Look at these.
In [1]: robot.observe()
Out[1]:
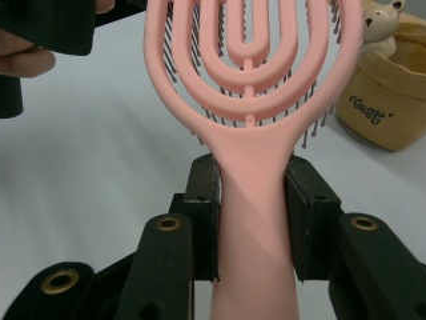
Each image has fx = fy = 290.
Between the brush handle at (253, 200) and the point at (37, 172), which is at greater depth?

point at (37, 172)

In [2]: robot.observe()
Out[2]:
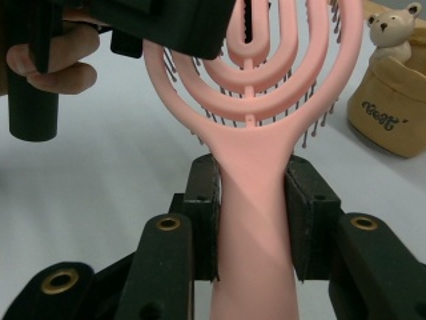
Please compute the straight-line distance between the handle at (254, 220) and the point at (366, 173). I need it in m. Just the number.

0.197

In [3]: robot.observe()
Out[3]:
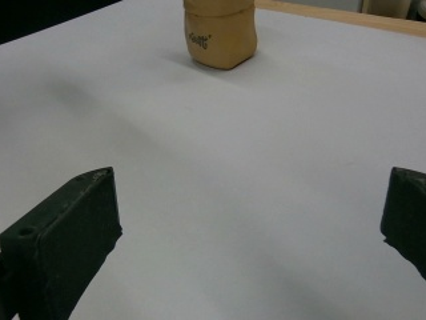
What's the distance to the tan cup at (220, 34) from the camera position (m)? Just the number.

0.296

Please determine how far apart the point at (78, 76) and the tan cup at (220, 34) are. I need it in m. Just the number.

0.198

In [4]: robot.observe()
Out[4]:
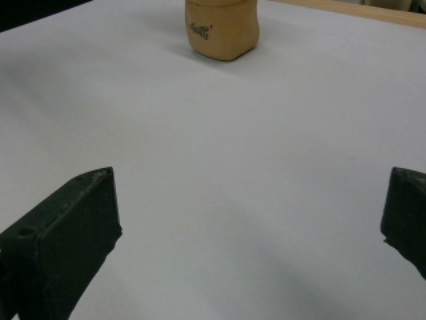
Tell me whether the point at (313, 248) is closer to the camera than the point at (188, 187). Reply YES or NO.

YES

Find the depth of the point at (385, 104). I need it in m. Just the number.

0.227

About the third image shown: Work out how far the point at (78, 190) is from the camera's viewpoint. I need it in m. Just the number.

0.074

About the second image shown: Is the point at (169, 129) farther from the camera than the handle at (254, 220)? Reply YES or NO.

YES

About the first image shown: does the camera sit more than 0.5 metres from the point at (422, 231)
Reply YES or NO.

NO

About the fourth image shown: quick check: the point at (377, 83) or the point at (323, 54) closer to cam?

point at (377, 83)

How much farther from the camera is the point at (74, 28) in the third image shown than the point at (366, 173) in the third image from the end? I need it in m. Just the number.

0.299

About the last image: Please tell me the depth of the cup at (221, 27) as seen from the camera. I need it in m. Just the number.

0.291

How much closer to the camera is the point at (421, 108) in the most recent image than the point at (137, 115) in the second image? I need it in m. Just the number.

0.096

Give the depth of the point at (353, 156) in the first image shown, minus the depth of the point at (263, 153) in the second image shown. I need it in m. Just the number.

0.163

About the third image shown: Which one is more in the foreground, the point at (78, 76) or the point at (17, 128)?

point at (17, 128)

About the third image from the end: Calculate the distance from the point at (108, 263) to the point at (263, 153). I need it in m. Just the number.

0.174

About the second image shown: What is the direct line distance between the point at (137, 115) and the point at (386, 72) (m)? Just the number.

0.234

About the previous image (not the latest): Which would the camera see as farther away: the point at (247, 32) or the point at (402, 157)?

point at (247, 32)

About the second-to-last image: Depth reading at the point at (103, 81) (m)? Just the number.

0.351

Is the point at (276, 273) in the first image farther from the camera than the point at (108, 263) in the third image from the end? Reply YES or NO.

NO

